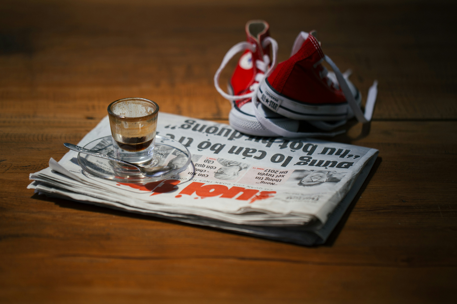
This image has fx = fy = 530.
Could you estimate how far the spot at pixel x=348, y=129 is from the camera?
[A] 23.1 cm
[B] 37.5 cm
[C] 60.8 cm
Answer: C
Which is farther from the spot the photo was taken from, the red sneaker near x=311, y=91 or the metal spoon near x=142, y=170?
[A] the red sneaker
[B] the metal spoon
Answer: A
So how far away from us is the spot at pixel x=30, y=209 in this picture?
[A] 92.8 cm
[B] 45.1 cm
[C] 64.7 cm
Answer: B
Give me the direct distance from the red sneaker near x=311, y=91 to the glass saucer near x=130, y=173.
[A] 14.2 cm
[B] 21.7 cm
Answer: B
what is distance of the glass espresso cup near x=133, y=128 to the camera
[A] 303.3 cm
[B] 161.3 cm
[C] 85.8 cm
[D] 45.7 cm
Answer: D
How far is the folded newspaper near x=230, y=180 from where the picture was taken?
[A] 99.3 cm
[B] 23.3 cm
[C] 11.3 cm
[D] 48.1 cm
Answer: D
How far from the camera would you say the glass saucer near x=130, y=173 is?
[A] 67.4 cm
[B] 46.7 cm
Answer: B
